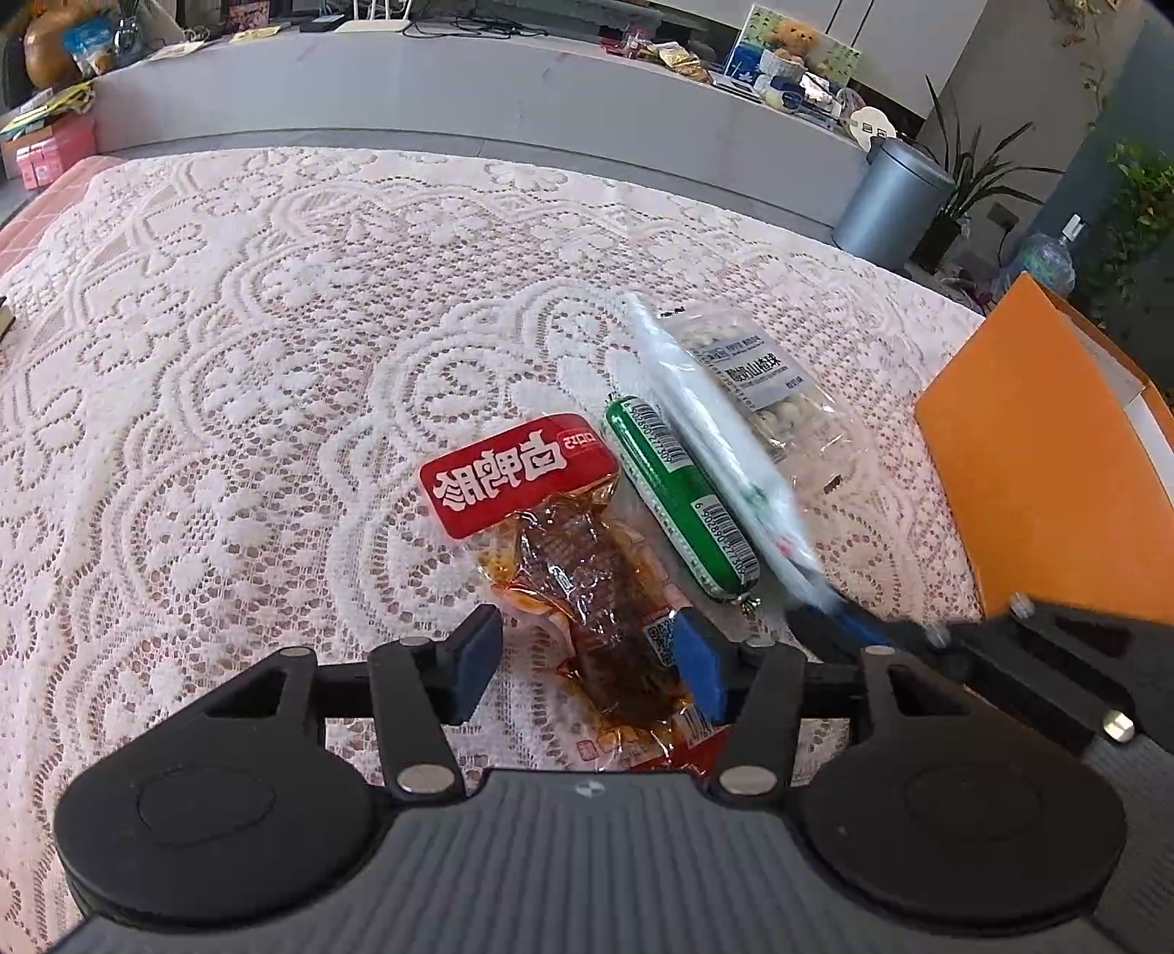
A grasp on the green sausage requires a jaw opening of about 2.3 centimeters.
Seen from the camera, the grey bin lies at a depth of 123.1 centimeters.
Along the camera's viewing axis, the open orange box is 19.2 centimeters out.
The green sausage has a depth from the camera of 18.4 centimeters.
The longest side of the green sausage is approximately 8.5 centimeters.
